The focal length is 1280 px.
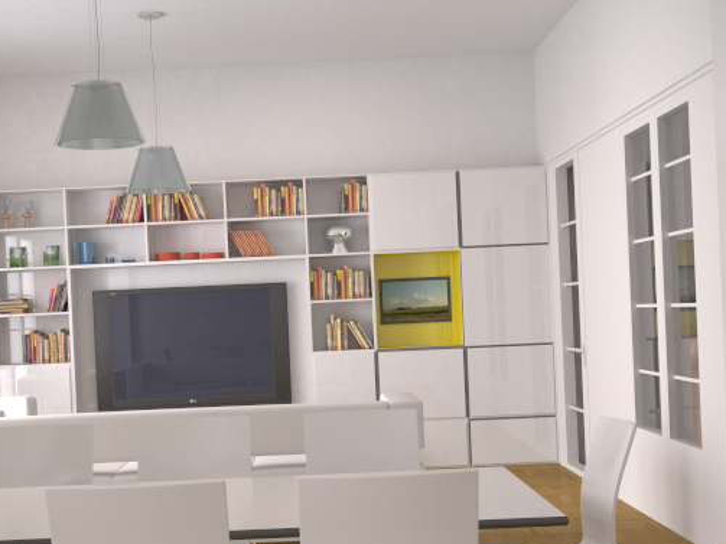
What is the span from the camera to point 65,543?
10.9 ft

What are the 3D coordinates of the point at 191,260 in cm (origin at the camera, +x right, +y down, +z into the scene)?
(-144, -10, 1065)

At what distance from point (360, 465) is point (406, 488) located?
2.03 metres

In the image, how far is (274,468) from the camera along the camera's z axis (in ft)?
22.5

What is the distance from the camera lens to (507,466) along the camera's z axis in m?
10.6

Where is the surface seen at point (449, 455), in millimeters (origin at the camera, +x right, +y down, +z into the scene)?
(719, 1530, 10672)

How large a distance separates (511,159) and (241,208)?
2362 millimetres

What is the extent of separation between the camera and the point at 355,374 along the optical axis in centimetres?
1066

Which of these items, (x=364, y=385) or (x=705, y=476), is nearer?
(x=705, y=476)

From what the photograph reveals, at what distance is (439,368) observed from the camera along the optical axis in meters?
10.7

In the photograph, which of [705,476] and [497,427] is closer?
[705,476]

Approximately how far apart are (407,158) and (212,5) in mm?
2793

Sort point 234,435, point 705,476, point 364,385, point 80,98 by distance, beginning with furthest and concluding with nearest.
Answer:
point 364,385
point 705,476
point 80,98
point 234,435

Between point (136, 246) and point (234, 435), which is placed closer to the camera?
point (234, 435)

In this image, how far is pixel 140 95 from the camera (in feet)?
36.2

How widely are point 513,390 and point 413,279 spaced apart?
127 cm

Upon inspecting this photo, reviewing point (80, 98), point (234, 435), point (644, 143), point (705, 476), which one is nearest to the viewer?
point (234, 435)

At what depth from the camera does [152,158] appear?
8861 mm

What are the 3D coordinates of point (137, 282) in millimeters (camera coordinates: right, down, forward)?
(-1933, 87, 10899)

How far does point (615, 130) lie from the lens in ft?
27.7

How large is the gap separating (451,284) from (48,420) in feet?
16.2

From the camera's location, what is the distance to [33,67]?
10.6m

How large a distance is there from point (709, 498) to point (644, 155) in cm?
224
